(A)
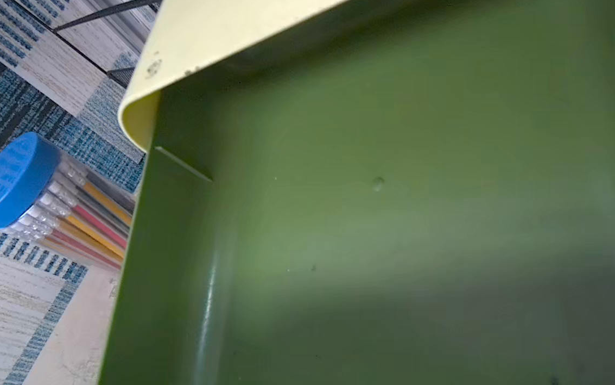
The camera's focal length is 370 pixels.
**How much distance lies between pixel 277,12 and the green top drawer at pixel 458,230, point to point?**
9.3 centimetres.

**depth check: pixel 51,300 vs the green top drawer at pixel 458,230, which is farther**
Pixel 51,300.

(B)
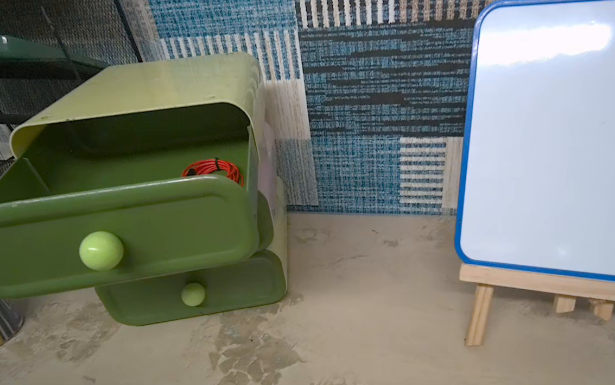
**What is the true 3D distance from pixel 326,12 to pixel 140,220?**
38.1 centimetres.

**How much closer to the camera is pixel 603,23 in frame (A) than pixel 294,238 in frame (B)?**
44.9 centimetres.

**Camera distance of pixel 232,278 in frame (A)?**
17.6 centimetres.

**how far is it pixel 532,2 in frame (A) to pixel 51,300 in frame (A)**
71.4 centimetres.

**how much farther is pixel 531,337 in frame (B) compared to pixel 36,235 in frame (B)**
7.5 centimetres.

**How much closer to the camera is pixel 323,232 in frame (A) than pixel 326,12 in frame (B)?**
37.1 centimetres.

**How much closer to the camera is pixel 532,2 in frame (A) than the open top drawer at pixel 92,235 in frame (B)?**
12.5 centimetres.

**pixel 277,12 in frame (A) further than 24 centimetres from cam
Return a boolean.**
False

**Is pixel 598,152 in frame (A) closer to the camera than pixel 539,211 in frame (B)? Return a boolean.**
True

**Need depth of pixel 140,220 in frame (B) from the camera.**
27.0 centimetres.

